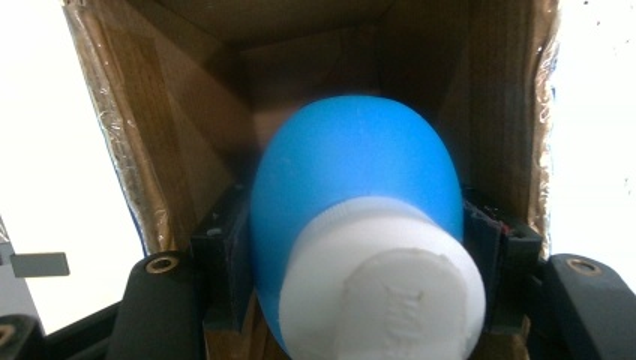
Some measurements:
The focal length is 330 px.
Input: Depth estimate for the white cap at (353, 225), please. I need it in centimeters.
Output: 5.9 cm
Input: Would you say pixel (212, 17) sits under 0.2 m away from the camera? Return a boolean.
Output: true
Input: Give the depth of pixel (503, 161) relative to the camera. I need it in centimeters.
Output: 8.9 cm
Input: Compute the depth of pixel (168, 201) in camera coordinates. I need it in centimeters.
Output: 8.6 cm
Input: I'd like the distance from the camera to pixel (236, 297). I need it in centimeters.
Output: 7.3 cm
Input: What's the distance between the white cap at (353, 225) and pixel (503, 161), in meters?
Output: 0.056 m
